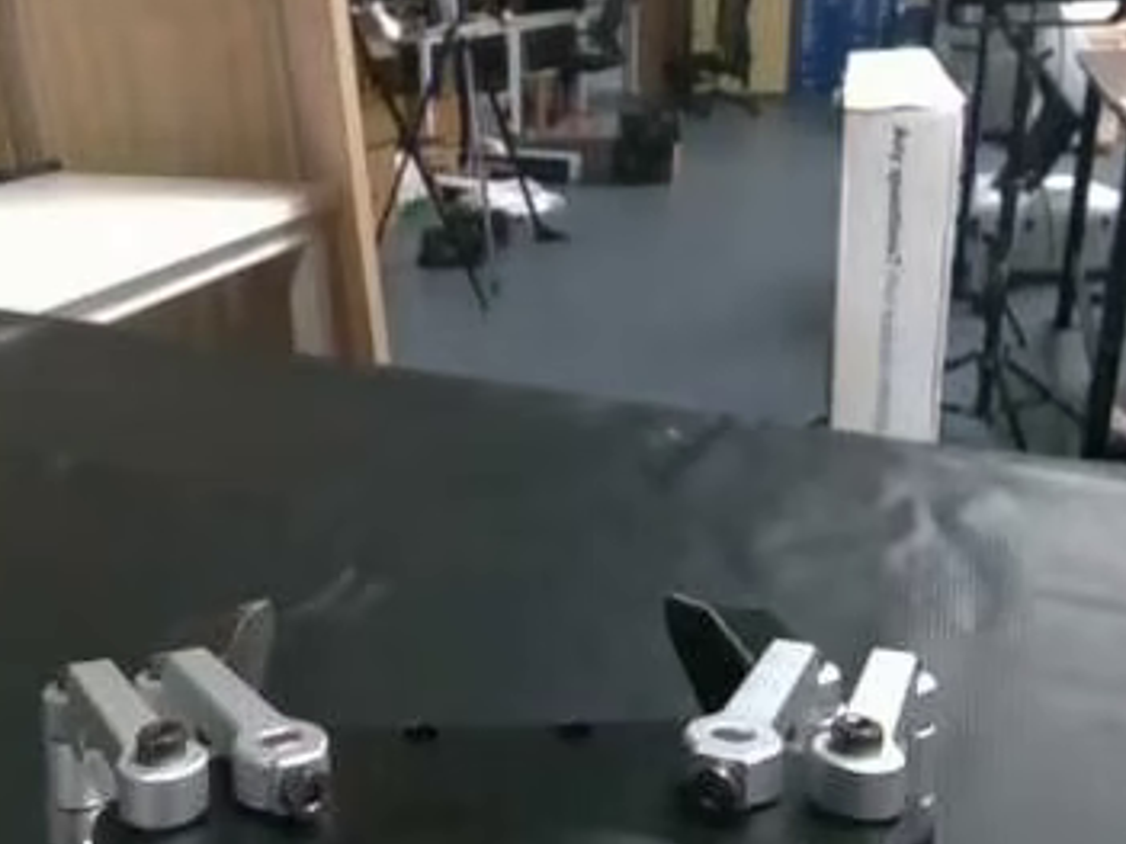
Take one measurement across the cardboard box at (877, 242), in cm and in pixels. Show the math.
Real size ≈ 11.2 cm
Endpoints: (837, 241), (949, 246)
Size in pixels = √((949 − 837)² + (246 − 241)²) = 112 px
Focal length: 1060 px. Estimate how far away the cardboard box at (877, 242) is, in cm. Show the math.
Depth = focal length × real size / size in pixels = 1060 × 11.2 / 112 = 106.0 cm
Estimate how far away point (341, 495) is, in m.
0.559
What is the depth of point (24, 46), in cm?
181.0
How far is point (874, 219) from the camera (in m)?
1.125
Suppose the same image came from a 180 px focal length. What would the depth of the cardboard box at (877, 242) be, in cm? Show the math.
Depth = focal length × real size / size in pixels = 180 × 11.2 / 112 = 18.0 cm
